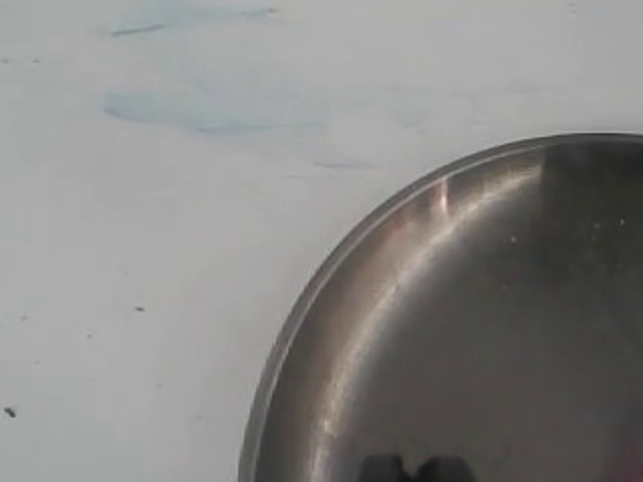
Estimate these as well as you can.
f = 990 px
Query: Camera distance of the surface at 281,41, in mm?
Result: 331
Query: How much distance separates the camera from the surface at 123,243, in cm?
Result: 27.3
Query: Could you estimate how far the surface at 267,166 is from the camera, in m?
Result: 0.299
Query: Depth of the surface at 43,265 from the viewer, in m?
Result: 0.264
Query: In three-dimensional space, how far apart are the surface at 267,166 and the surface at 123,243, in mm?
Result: 51
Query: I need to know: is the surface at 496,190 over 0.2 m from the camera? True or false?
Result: true
